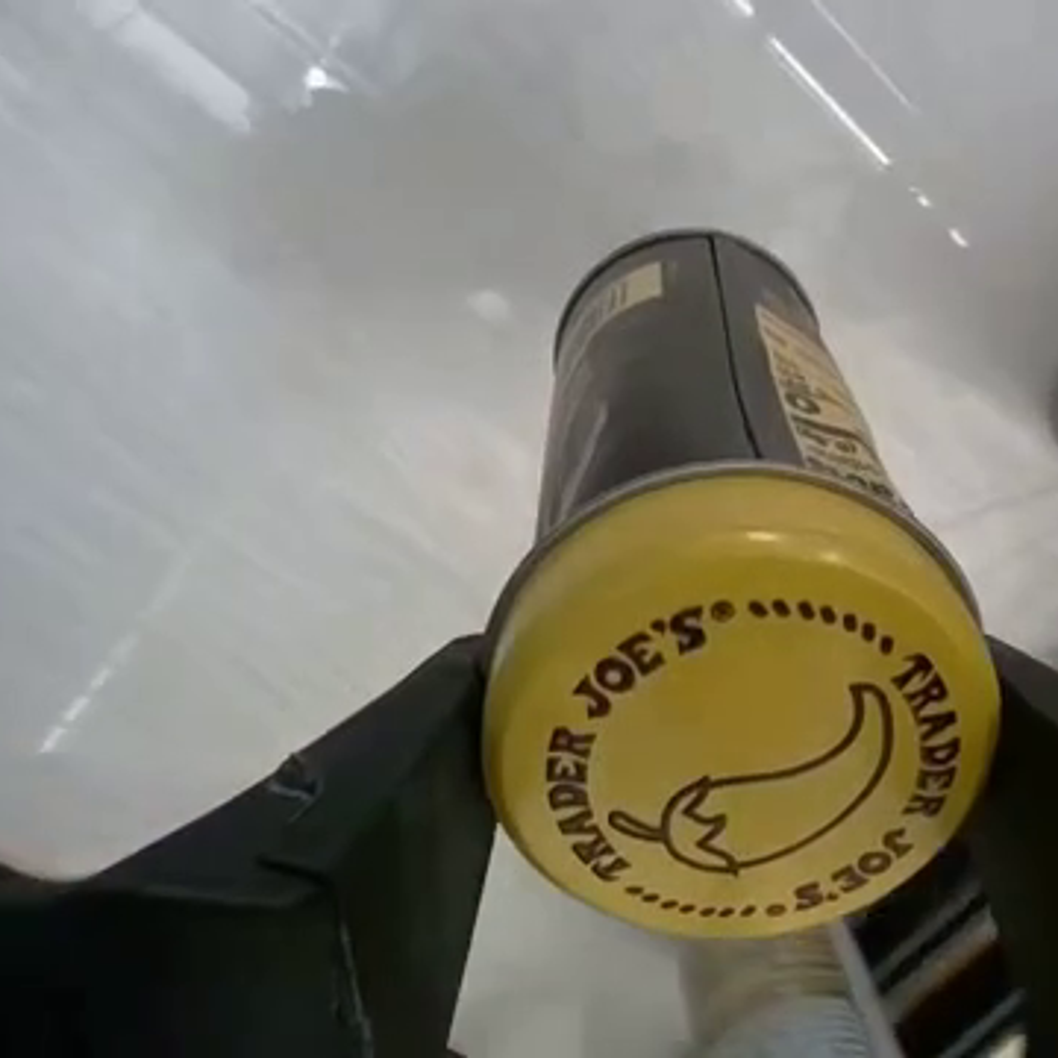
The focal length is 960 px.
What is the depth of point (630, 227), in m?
0.23
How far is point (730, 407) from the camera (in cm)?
10.3
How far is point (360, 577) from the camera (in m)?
0.26
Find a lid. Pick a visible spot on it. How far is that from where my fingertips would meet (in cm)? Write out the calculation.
Where the fingertips would meet: pixel (743, 689), depth ≈ 10.9 cm
Lid: pixel (745, 695), depth ≈ 8.3 cm
Ahead = object depth − fingertip depth = 8.3 − 10.9 = -2.6 cm
Right of the fingertips ≈ -0.2 cm
Down from the fingertips ≈ -0.4 cm
Distance = √(ahead² + right² + down²) = √((-2.6)² + (-0.2)² + (-0.4)²) = 2.6 cm
